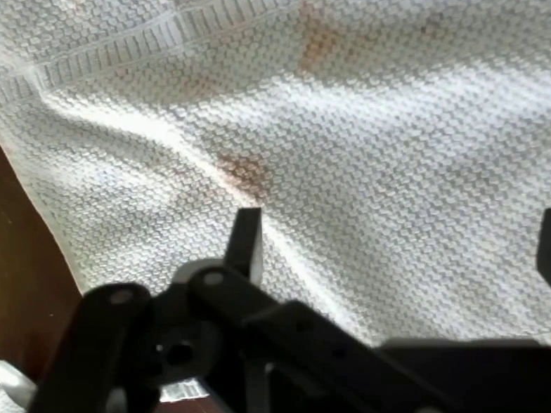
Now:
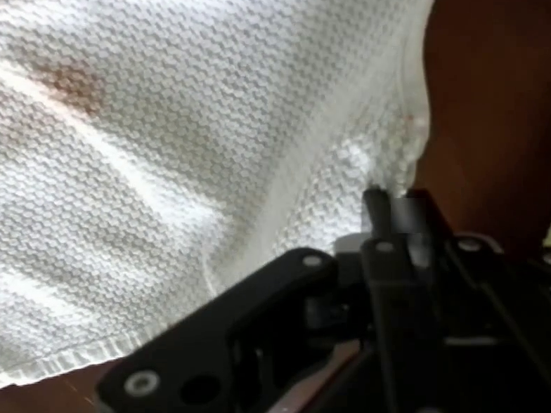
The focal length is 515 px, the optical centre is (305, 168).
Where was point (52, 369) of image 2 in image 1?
[191, 393]
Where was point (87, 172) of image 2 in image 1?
hidden
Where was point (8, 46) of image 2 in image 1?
[201, 137]
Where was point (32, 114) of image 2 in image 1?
[208, 185]
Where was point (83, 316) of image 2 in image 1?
hidden
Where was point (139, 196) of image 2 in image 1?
[289, 263]
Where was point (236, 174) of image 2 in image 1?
[376, 261]
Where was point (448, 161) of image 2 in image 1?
out of view
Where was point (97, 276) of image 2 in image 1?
hidden
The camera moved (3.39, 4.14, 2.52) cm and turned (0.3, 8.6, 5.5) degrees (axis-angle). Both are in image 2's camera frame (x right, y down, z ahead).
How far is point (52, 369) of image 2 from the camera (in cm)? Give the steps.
Match in image 1: (191, 393)
Lens distortion: small
Without the rotation = (191, 393) rotated by (-0.3, -8.6, -5.5) degrees = (130, 420)
Disparity in x = 130 - 52 = 78 px
Pixels from centre = 130 - 305 = -175 px
Depth = (focal length × move right - pixels from centre × move ahead) / disparity = (515 × 3.39 - (-175) × 2.52) / 78 = (1745.85 - (-441)) / 78 = 2186.85 / 78 = 28.0 cm
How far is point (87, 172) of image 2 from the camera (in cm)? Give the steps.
Match in image 1: hidden, so can't triangulate
Depth ≈ 24.1 cm
